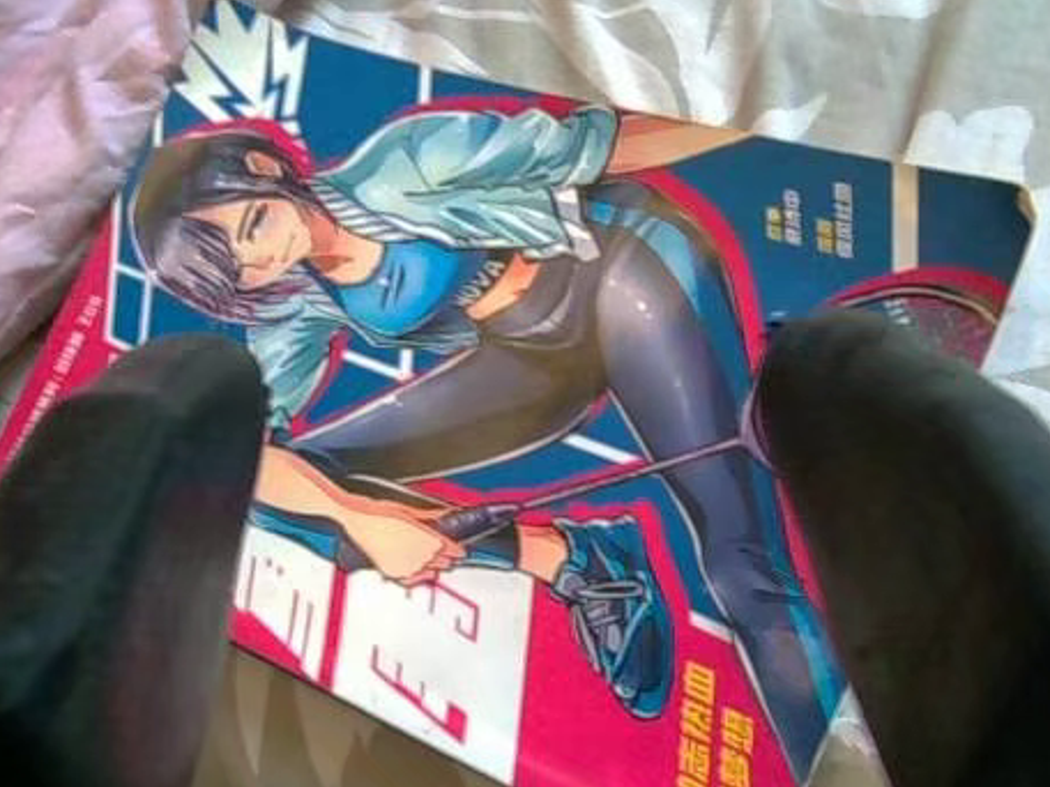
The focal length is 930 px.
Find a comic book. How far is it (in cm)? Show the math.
Location: (505, 300)
Endpoints: (357, 705), (647, 116)
Size in pixels = sqrt((647 - 357)^2 + (705 - 116)^2) = 657 px
True size ≈ 14.7 cm
Depth = focal length * true size / size in pixels = 930 * 14.7 / 657 = 20.8 cm
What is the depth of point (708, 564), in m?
0.186
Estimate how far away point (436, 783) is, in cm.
20.3
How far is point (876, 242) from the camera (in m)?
0.187
